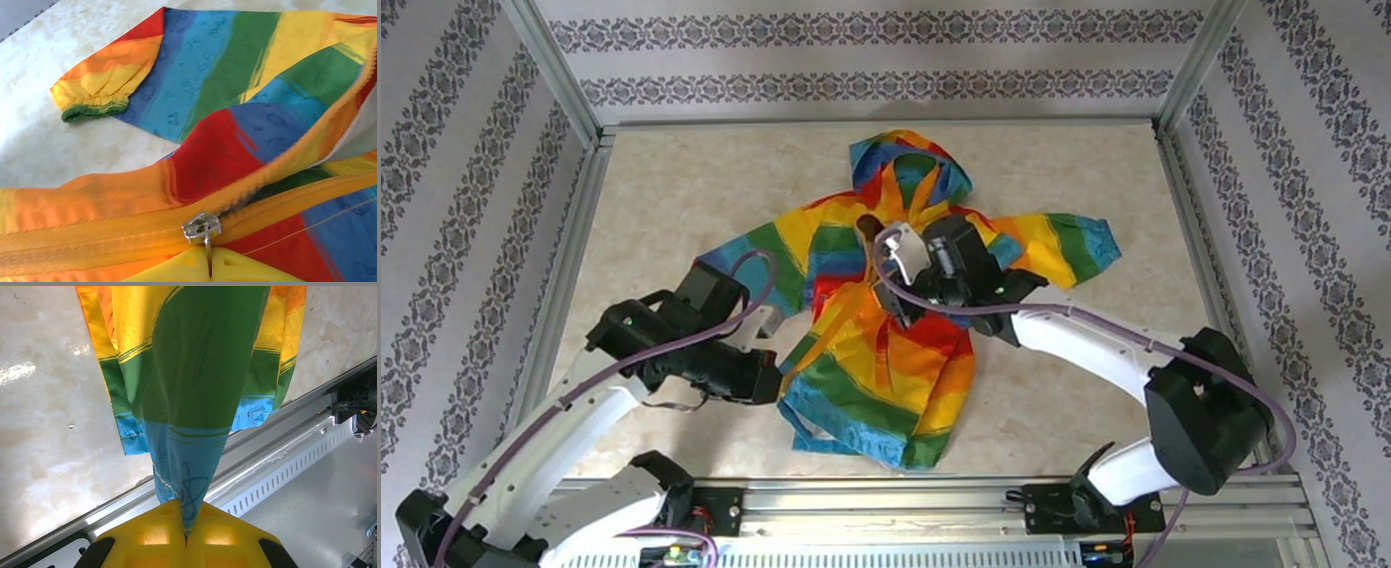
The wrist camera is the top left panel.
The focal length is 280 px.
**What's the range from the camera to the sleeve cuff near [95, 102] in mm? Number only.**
323

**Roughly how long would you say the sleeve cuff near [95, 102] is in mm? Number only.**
133

